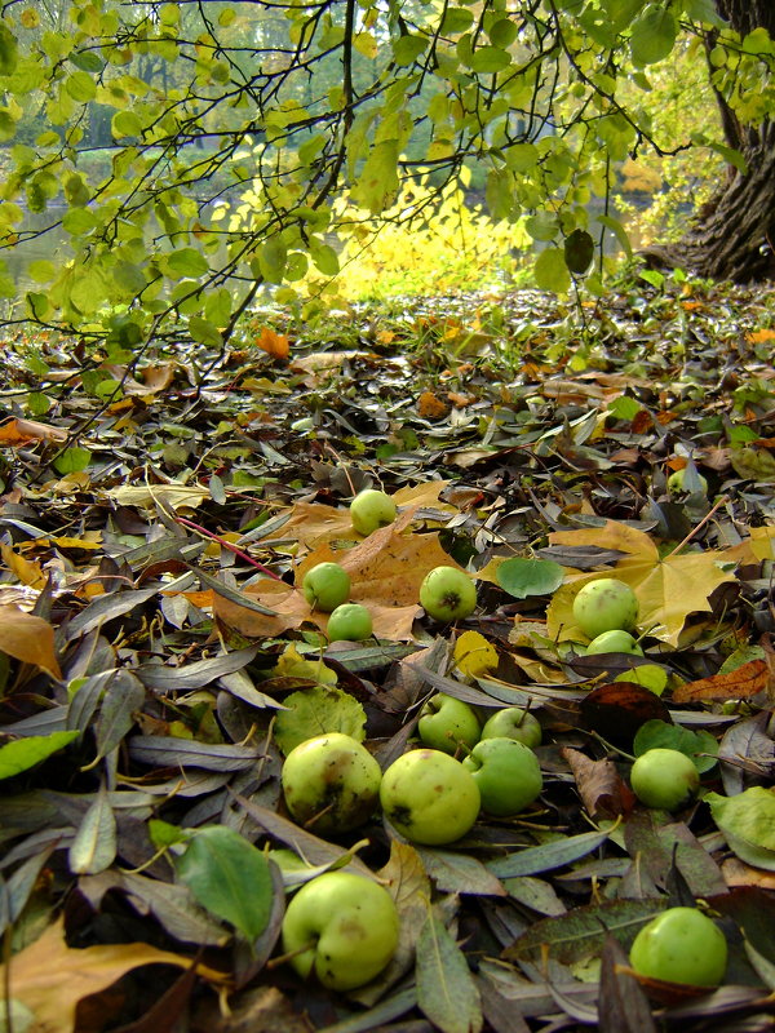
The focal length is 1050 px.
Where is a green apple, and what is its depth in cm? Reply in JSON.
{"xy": [341, 930], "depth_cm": 39.9}
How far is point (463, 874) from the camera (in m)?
0.461
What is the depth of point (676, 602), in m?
0.664
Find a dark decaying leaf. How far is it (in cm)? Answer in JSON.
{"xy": [584, 931], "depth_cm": 43.4}
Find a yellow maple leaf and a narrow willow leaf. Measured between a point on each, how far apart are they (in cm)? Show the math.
Yellow maple leaf: at (645, 579), depth ≈ 69.5 cm
Narrow willow leaf: at (547, 855), depth ≈ 47.8 cm
Gap in the image plane ≈ 15.0 cm
Depth gap = 69.5 - 47.8 = 21.7 cm
Total distance = √(gap in the image plane² + depth gap²) = √(15.0² + 21.7²) = 26.4 cm
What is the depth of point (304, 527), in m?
0.825
